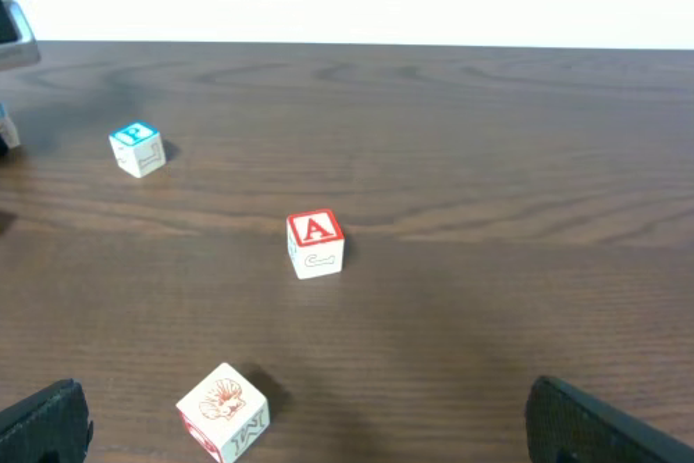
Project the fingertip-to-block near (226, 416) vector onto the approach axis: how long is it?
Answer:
About 7.9 cm
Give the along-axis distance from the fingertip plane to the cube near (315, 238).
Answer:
About 18.4 cm
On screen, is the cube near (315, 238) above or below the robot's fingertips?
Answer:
Above
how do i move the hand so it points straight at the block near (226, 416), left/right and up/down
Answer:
Left by 3.4 cm / down by 8.0 cm
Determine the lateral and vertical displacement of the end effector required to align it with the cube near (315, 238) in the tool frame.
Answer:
Right by 0.8 cm / down by 3.9 cm
